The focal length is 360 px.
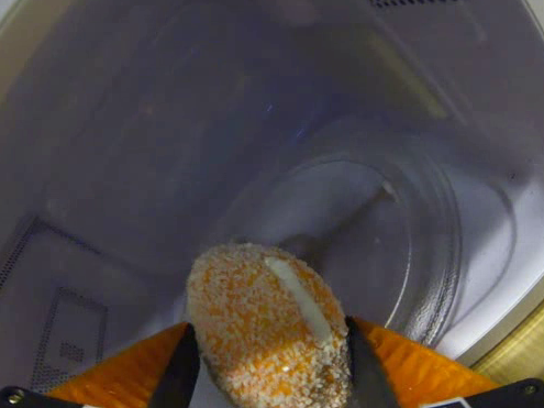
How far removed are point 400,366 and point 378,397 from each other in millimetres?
15

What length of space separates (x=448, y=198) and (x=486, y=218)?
0.086 ft

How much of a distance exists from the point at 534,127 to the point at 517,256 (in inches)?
2.36

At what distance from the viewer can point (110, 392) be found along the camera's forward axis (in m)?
0.08

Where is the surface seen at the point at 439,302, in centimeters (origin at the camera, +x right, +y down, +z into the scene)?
(7.5, 5.2, 14.2)

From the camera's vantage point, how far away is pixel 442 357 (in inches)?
3.80

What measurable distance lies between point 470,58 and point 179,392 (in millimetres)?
154

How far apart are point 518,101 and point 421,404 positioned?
109mm

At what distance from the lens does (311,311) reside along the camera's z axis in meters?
0.11

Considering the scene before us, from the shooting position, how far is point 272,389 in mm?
103

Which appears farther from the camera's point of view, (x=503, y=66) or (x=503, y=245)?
(x=503, y=245)

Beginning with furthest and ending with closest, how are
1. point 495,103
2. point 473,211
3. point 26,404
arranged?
point 473,211 > point 495,103 > point 26,404

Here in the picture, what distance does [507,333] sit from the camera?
0.13 meters

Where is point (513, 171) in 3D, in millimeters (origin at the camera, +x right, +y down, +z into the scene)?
(115, -15, 139)

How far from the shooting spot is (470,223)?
0.15m

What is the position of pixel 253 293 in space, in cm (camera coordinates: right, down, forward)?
(-0.6, 3.4, 11.4)

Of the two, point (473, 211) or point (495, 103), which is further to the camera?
point (473, 211)

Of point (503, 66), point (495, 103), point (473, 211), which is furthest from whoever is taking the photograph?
point (473, 211)

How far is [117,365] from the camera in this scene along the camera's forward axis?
0.10 metres

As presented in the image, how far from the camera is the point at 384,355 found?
104mm

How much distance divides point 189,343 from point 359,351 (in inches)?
2.41

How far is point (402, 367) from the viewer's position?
0.309ft
